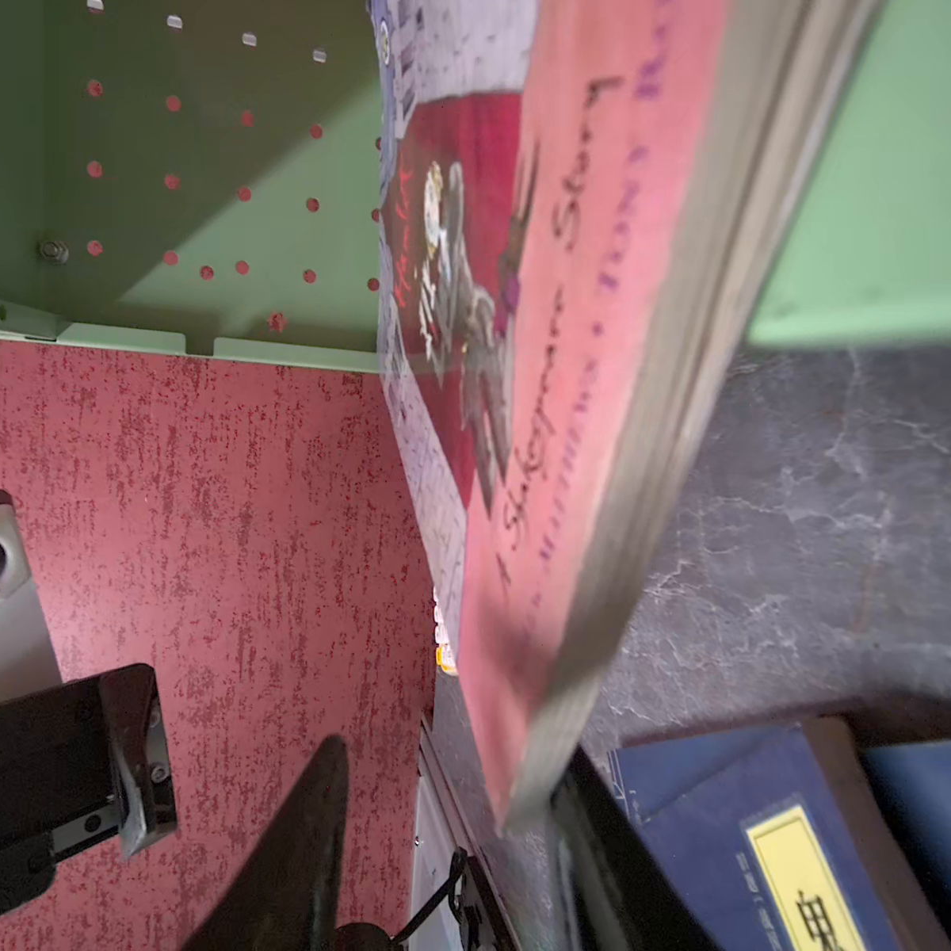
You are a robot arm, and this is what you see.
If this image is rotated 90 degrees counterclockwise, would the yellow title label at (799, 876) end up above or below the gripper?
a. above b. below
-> a.
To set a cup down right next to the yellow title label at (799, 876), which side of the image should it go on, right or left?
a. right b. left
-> a.
